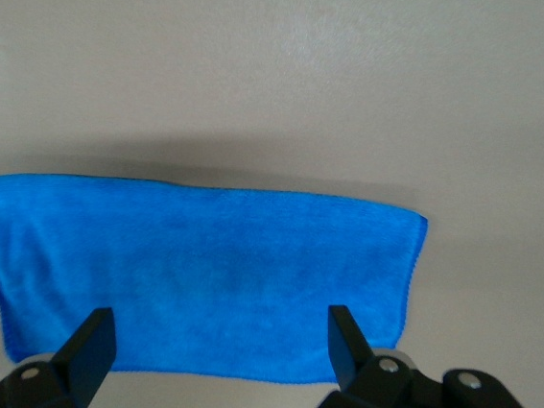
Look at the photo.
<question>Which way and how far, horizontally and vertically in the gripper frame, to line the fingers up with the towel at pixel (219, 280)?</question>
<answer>7 millimetres to the left; 23 millimetres down.</answer>
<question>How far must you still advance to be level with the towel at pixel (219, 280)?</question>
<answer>96 millimetres.</answer>
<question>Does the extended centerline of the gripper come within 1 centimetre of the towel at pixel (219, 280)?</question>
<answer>No.</answer>
